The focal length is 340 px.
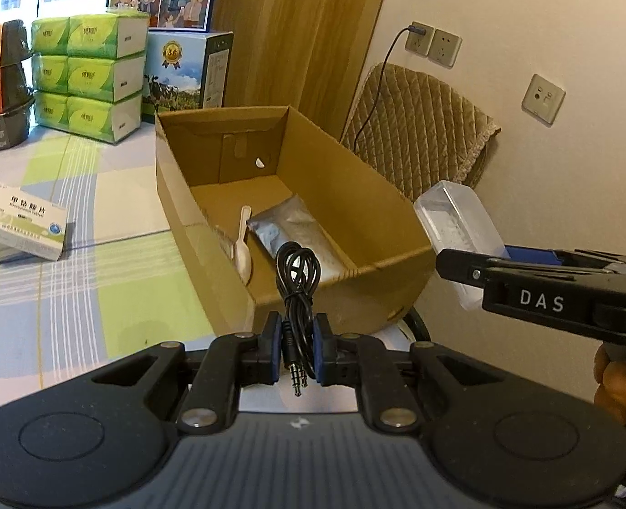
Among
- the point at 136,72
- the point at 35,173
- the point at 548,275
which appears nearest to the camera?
the point at 548,275

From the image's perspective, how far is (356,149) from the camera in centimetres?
94.7

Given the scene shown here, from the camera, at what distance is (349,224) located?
17.71 inches

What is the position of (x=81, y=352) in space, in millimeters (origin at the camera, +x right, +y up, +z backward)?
(-226, -100, -270)

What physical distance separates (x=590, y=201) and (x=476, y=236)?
57.2cm

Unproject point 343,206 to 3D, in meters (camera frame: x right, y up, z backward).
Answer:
(0.041, 0.065, -0.451)

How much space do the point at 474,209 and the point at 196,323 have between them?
28.3 cm

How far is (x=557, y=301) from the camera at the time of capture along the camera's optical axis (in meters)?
0.108

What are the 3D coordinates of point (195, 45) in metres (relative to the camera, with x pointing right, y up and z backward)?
(-0.213, 0.383, -0.514)

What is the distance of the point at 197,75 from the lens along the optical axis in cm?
55.3

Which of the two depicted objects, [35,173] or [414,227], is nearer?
[414,227]

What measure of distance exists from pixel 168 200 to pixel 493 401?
40.8 cm

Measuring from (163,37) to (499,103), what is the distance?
72.9cm

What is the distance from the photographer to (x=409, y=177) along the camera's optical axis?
821 millimetres

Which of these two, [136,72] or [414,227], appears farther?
[136,72]

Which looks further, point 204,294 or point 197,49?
point 197,49

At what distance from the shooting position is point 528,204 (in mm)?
651

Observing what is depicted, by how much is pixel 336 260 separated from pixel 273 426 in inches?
13.54

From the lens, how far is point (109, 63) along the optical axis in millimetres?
436

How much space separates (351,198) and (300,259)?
0.257 metres

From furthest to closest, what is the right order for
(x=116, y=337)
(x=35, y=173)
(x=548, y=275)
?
1. (x=35, y=173)
2. (x=116, y=337)
3. (x=548, y=275)

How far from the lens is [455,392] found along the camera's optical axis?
6.7cm

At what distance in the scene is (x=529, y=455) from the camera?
0.044 meters
